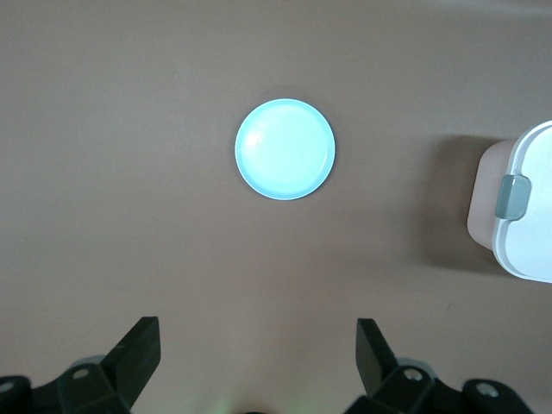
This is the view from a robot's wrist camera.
Would you say the light blue plate is wider than 0.3 meters? Yes or no?
no

How far is the white box from me, looking through this camera? Answer in meters.
roughly 0.49 meters

distance camera the light blue plate
Answer in meters.
roughly 0.63 meters

